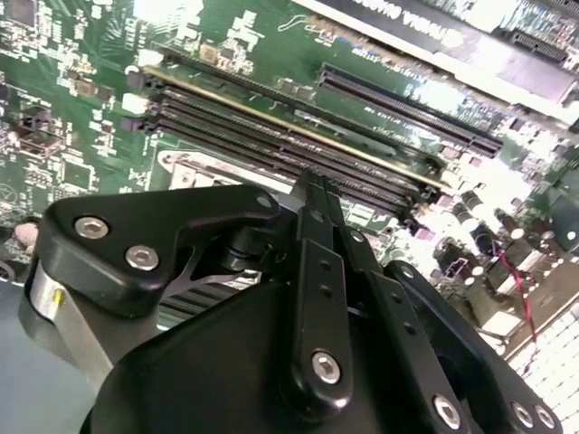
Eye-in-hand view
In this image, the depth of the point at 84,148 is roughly 187 mm.
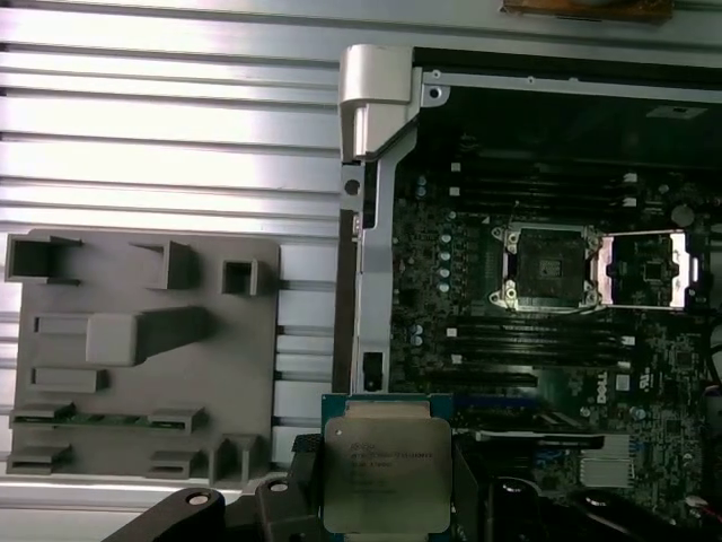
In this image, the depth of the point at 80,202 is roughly 393 mm.
